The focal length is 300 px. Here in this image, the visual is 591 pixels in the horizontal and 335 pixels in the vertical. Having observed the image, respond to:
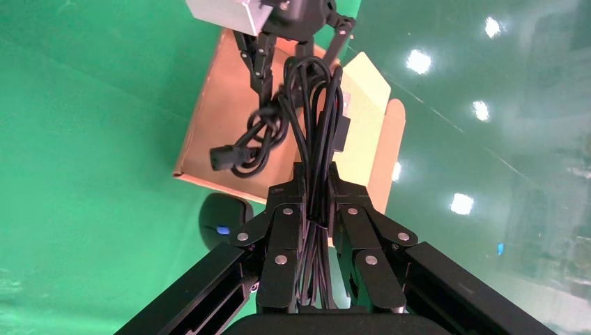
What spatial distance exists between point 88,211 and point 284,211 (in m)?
0.33

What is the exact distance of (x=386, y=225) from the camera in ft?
0.35

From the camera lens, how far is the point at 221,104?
0.42 metres

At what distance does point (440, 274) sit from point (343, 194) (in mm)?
51

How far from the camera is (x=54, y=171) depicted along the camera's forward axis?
1.080 ft

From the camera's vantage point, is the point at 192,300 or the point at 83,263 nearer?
the point at 192,300

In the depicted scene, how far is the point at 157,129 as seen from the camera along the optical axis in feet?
1.26

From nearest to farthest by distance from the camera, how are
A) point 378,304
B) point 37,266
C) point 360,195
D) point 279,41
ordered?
point 378,304, point 360,195, point 37,266, point 279,41

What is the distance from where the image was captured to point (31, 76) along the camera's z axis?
1.043 ft

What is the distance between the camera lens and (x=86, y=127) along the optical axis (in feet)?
1.13

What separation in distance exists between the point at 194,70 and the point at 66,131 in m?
0.17

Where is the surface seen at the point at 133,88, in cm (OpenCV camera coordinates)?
(-20.0, -10.0, 36.7)

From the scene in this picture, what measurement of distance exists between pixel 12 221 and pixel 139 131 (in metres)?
0.15

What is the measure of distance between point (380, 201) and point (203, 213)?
1.125 ft

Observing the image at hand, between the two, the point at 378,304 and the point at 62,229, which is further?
the point at 62,229

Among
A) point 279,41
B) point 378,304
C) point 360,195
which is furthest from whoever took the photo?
point 279,41

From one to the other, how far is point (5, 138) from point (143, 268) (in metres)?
0.20

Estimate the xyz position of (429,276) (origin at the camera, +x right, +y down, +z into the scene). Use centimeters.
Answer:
(3.8, 3.1, 8.8)

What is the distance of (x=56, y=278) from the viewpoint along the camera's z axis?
0.33m

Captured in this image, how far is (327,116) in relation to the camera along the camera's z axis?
144mm

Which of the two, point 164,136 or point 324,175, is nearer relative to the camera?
point 324,175

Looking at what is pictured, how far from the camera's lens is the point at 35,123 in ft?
1.05

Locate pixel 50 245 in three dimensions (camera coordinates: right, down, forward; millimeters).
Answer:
(-270, 81, 329)
